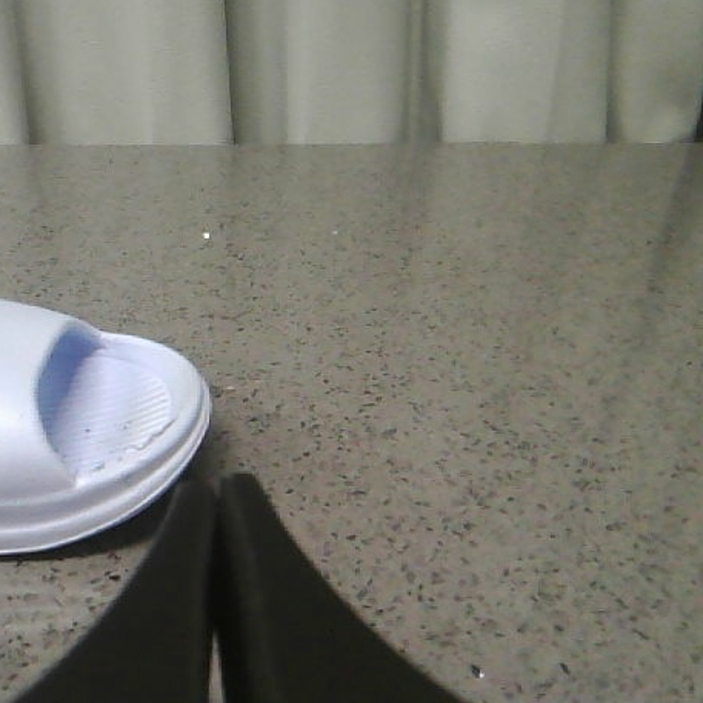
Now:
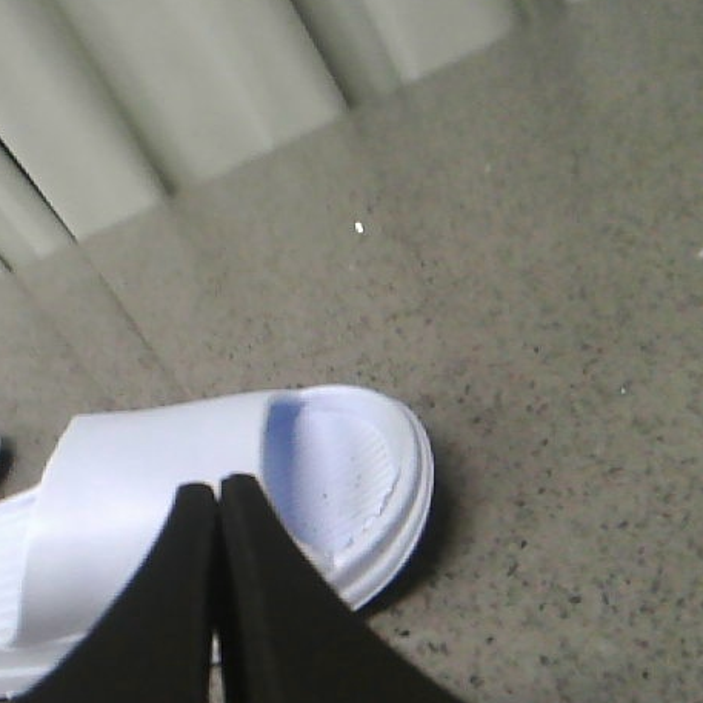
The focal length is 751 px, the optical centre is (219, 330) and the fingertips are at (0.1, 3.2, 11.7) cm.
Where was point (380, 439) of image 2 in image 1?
[165, 393]
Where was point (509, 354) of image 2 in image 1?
[301, 377]
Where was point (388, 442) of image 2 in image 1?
[172, 397]
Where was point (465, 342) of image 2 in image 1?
[266, 356]
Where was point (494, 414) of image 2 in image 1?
[271, 419]
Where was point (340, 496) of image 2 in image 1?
[104, 433]
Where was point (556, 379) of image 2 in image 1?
[334, 408]
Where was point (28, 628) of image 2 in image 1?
out of view
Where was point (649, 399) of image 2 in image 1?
[407, 448]
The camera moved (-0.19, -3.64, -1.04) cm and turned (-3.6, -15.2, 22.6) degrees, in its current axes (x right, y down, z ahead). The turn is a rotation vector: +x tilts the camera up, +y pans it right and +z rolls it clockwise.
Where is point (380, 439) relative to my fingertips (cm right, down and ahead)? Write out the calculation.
Match in image 1: (165, 393)
Lens distortion: small
Corrected for the turn = (165, 393) rotated by (3.6, 15.2, -22.6) degrees = (381, 324)
Parallax in y = 324 - 439 = -115 px
Pixels from centre = 324 - 330 = -6 px
Depth = (focal length * move down - pixels from centre * move ahead) / parallax = (751 * (-3.64) - (-6) * (-1.04)) / (-115) = (-2733.64 - 6.24) / (-115) = -2739.88 / (-115) = 23.8 cm
Right of the camera = (x - centre x) * depth / focal length = (380 - 219) * 23.8 / 751 = 5.1 cm
Down from the camera = (y - centre y) * depth / focal length = (439 - 330) * 23.8 / 751 = 3.5 cm
From the fingertips = (right, down, depth) - fingertips = (5.1, 3.5, 23.8) - (0.1, 3.2, 11.7) = (5.0, 0.3, 12.1) cm
Between the fingers? no
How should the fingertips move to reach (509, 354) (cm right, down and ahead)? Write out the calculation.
Match in image 1: (301, 377)
Lens distortion: small
Corrected for the turn = (301, 377) rotated by (3.6, 15.2, -22.6) degrees = (512, 254)
Parallax in y = 254 - 354 = -100 px
Pixels from centre = 254 - 330 = -76 px
Depth = (focal length * move down - pixels from centre * move ahead) / parallax = (751 * (-3.64) - (-76) * (-1.04)) / (-100) = (-2733.64 - 79.04) / (-100) = -2812.68 / (-100) = 28.1 cm
Right of the camera = (x - centre x) * depth / focal length = (509 - 219) * 28.1 / 751 = 10.9 cm
Down from the camera = (y - centre y) * depth / focal length = (354 - 330) * 28.1 / 751 = 0.9 cm
From the fingertips = (right, down, depth) - fingertips = (10.9, 0.9, 28.1) - (0.1, 3.2, 11.7) = (10.8, -2.3, 16.4) cm
Between the fingers? no
